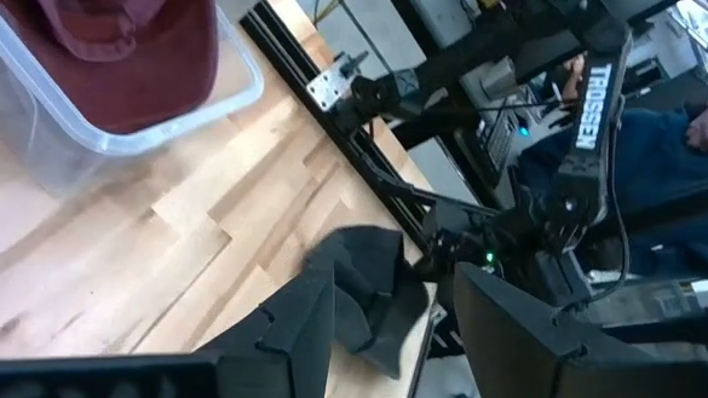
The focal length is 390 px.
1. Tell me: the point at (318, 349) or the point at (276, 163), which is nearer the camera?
point at (318, 349)
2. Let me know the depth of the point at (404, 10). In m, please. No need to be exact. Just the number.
0.90
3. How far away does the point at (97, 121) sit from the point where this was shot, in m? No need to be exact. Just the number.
0.33
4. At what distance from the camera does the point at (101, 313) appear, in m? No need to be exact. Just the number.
0.36
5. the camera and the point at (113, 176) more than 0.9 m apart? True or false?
False.
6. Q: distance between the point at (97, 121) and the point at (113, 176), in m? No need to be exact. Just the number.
0.10
